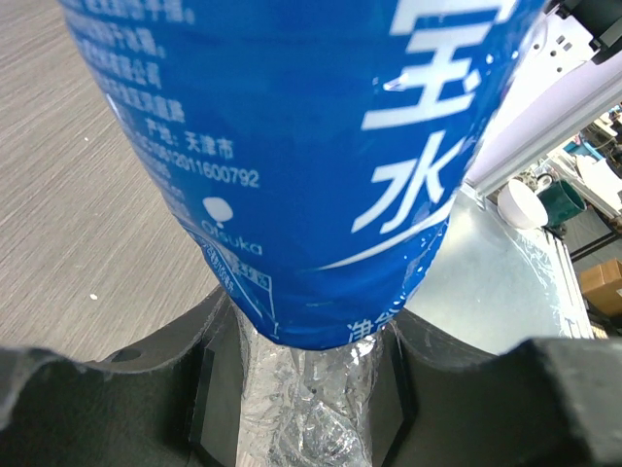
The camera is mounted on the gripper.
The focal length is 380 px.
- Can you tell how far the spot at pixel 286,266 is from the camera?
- 0.06 meters
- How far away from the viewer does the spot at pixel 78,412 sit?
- 0.04 meters
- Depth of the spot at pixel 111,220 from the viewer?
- 0.36 meters
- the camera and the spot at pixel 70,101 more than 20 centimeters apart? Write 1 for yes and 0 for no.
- 1
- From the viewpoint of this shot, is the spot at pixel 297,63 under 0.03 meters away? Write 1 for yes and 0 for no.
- 0
